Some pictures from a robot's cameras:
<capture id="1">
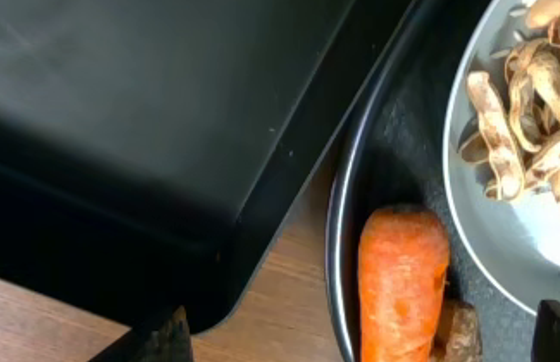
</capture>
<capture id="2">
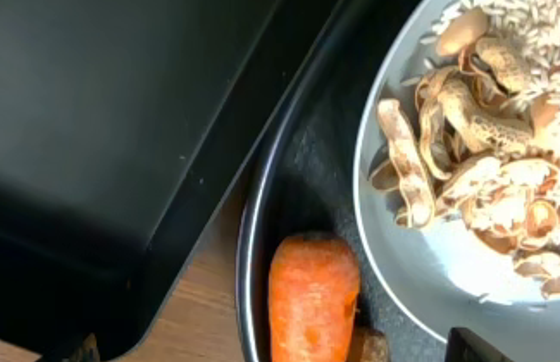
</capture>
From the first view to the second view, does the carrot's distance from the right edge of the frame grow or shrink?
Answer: grow
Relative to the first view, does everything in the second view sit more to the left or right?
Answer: left
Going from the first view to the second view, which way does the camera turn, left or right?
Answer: right
